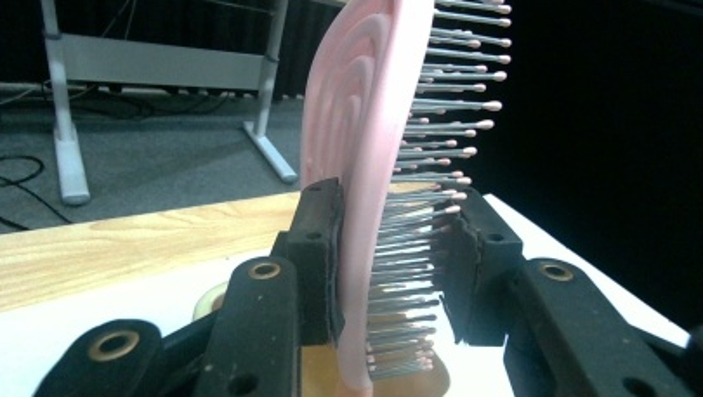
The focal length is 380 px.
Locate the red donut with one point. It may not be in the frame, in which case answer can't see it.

can't see it

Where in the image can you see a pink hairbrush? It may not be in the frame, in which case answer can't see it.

column 367, row 165

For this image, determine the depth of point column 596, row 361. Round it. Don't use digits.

five centimetres

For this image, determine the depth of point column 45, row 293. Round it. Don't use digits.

twenty-six centimetres

